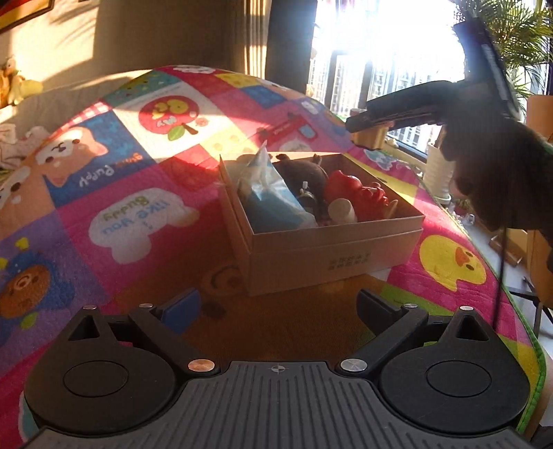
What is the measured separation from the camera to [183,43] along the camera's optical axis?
105.1cm

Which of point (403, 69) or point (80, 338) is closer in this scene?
point (80, 338)

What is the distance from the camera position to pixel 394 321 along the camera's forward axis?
0.10 meters

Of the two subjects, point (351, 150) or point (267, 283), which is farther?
point (351, 150)

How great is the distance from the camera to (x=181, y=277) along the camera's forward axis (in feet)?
0.78

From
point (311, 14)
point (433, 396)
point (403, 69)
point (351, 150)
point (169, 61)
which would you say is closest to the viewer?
point (433, 396)

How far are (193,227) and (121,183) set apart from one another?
0.529 feet

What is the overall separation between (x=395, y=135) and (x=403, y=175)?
236.7 centimetres

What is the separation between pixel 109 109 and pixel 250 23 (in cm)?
76.0

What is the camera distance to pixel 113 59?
3.066ft

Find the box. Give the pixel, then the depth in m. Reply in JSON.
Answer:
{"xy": [332, 249], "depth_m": 0.223}

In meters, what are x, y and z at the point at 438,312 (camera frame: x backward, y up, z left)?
(-0.223, -0.089, -0.170)

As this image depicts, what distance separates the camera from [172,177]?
39.9cm

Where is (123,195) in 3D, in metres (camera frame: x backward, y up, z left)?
(-0.339, 0.049, 0.231)

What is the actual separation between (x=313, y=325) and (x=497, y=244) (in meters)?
1.87

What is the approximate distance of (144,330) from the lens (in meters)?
0.08

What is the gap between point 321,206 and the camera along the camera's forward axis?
31.3 cm

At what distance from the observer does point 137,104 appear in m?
0.45
